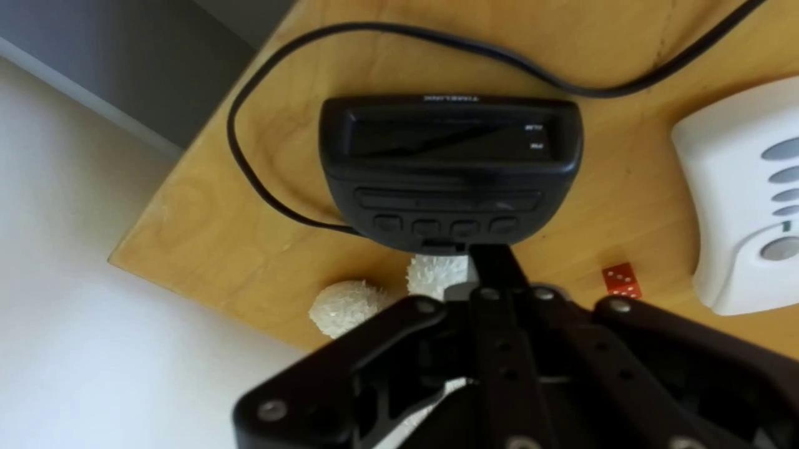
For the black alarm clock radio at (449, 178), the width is six centimetres.
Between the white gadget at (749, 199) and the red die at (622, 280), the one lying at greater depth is the red die.
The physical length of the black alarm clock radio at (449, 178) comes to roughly nine centimetres.
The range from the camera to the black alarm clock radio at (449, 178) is sixteen centimetres.
